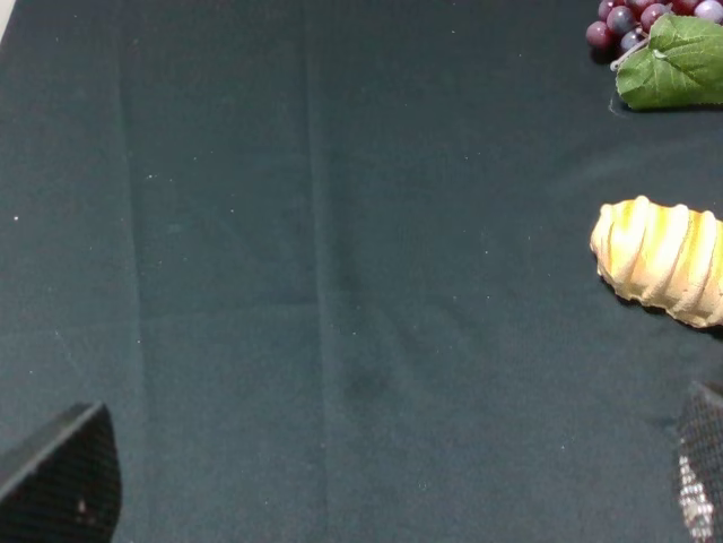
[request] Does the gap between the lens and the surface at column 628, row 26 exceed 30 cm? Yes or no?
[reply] Yes
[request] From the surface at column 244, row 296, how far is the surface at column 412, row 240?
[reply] 11.0 cm
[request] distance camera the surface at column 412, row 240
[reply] 43.1 cm
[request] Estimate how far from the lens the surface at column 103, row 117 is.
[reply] 48.6 cm
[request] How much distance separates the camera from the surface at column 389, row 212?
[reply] 44.2 cm
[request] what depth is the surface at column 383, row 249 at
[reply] 42.7 cm
